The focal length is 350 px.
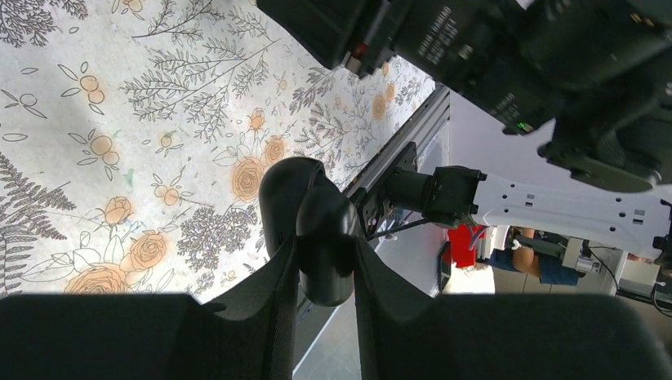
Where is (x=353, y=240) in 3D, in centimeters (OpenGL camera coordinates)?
(0.7, -1.9, -13.4)

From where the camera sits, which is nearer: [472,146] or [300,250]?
[300,250]

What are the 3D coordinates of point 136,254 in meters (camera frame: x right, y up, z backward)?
(-0.143, -0.047, -0.248)

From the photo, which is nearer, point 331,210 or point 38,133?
point 331,210

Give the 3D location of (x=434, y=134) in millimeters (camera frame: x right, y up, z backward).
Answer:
(206, 115, -735)

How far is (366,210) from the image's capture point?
1.687ft

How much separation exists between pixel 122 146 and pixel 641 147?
31.8 centimetres

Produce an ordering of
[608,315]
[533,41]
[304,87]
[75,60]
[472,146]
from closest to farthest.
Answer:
[608,315], [533,41], [75,60], [304,87], [472,146]

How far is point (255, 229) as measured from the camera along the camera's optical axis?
345 millimetres

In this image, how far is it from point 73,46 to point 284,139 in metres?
0.19

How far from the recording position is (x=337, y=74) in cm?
41.3

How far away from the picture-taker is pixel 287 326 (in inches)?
3.61

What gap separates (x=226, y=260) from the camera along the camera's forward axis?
32.1 centimetres

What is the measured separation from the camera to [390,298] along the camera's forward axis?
7.9cm

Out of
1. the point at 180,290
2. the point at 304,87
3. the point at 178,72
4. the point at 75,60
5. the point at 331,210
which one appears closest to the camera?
the point at 331,210

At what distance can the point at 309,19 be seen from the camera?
23.1 centimetres

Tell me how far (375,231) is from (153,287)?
350mm

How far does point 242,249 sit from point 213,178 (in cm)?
7.9

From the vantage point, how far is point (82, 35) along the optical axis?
0.653ft

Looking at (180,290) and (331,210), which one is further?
(180,290)

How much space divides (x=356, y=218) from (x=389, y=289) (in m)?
0.05

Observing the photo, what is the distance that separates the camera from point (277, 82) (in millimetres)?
334

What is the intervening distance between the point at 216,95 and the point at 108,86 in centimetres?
8.1
